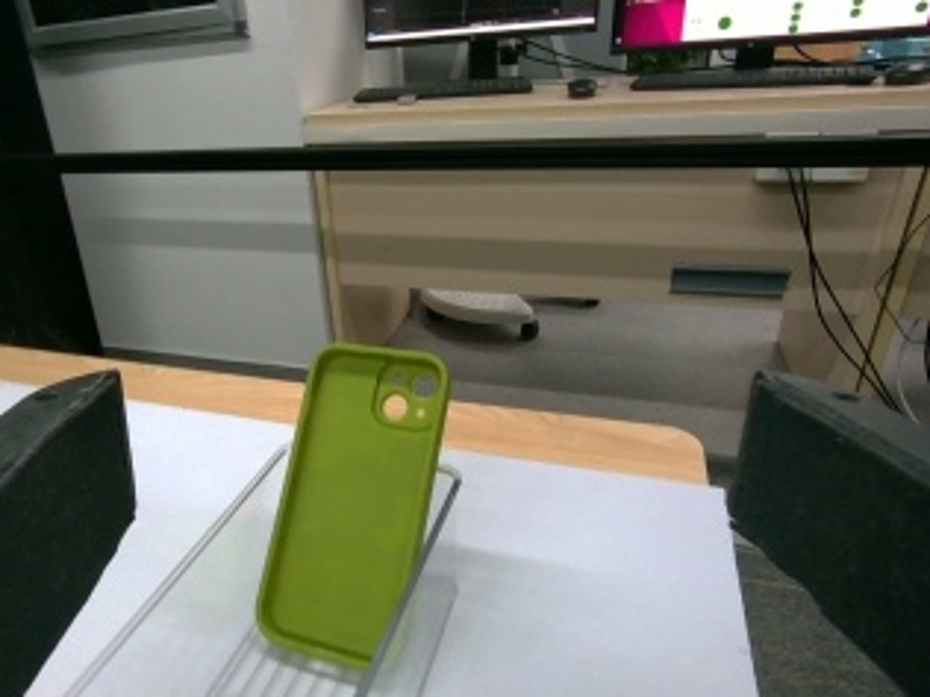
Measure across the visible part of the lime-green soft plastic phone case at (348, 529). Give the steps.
True size ≈ 15.1 cm
Edges: (320, 655), (389, 351)
Size in the image = √((389 - 320)² + (655 - 351)²) = 312 px
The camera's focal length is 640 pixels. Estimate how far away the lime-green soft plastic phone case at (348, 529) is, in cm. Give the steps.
Distance from the camera = focal length × true size / size in the image = 640 × 15.1 / 312 = 31.0 cm
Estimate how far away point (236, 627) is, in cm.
31.5
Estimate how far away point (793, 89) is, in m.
1.209
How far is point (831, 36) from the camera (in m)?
1.310
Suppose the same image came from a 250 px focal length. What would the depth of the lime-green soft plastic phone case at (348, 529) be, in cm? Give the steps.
Distance from the camera = focal length × true size / size in the image = 250 × 15.1 / 312 = 12.1 cm
